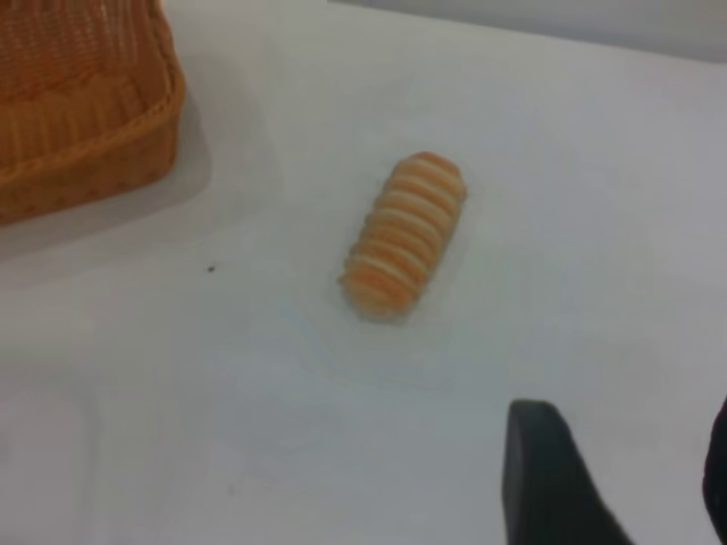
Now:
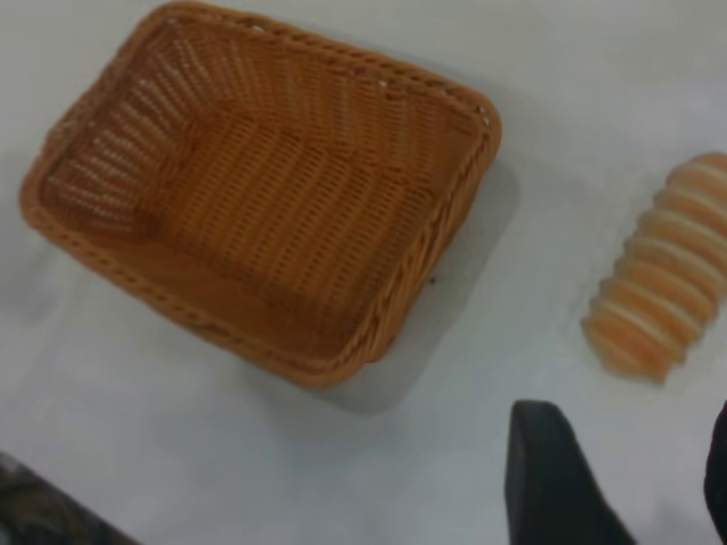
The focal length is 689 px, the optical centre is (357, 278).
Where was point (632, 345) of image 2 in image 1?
[379, 285]
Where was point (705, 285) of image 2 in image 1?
[427, 238]
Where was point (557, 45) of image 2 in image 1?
[299, 92]
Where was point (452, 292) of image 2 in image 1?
[230, 276]
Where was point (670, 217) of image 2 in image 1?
[397, 193]
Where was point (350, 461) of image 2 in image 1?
[141, 431]
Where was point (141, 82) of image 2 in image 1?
out of view
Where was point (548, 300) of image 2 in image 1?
[312, 274]
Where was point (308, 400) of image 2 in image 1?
[94, 384]
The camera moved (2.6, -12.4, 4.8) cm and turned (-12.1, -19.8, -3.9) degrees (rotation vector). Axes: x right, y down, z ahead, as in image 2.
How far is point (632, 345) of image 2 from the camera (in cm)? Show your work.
Match in image 1: (379, 285)
Lens distortion: small
With the camera's turn undone = (379, 285) rotated by (12.1, 19.8, 3.9) degrees = (639, 141)
Parallax in y = 141 - 345 = -204 px
Pixels from centre = 141 - 278 = -137 px
Depth = (focal length × move down - pixels from centre × move ahead) / parallax = (689 × (-12.4) - (-137) × 4.8) / (-204) = (-8543.6 - (-657.6)) / (-204) = -7886 / (-204) = 38.7 cm
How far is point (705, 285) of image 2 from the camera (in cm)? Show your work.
Match in image 1: (427, 238)
Lens distortion: small
With the camera's turn undone = (427, 238) rotated by (12.1, 19.8, 3.9) degrees = (704, 89)
Parallax in y = 89 - 285 = -196 px
Pixels from centre = 89 - 278 = -189 px
Depth = (focal length × move down - pixels from centre × move ahead) / parallax = (689 × (-12.4) - (-189) × 4.8) / (-196) = (-8543.6 - (-907.2)) / (-196) = -7636.4 / (-196) = 39.0 cm
